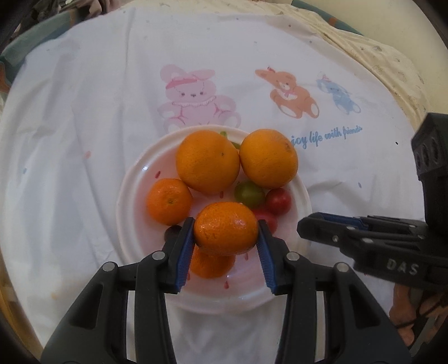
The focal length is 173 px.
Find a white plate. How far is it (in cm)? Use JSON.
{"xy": [254, 283], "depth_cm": 14.1}
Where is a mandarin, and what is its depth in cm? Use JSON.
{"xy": [226, 228], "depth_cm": 9.7}
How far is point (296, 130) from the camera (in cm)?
23.2
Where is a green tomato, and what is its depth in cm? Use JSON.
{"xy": [248, 193], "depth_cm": 17.2}
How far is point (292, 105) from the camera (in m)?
0.252
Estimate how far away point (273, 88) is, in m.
0.260
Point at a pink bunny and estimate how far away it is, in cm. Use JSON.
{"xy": [194, 97], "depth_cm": 22.7}
